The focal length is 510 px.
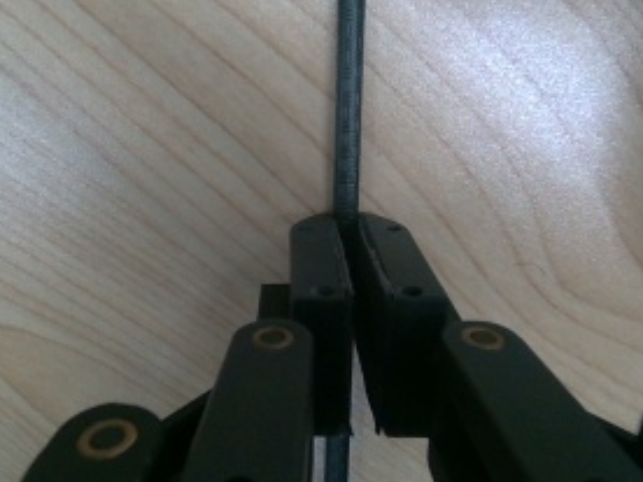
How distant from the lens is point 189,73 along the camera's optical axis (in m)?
0.096

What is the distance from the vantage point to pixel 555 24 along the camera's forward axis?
9.4 centimetres

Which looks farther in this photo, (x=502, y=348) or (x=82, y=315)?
(x=82, y=315)

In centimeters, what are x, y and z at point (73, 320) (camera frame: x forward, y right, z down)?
(11.3, -5.7, 1.8)

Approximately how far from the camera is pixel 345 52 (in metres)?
0.094

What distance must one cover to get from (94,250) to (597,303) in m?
0.109

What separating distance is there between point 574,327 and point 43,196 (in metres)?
0.118

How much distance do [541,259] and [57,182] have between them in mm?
103

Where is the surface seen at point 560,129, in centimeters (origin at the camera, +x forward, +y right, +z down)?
(10.0, 4.6, -2.2)

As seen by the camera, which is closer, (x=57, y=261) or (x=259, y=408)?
(x=259, y=408)

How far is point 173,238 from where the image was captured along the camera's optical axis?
0.107 meters

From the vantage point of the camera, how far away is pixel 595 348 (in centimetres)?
11.6

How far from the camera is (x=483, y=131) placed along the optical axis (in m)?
0.100

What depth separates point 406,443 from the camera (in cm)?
12.4

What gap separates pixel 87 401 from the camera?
0.120m

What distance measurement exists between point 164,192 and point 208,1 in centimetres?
3.8

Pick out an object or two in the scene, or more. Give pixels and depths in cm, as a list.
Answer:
- rod (348, 89): 9.6 cm
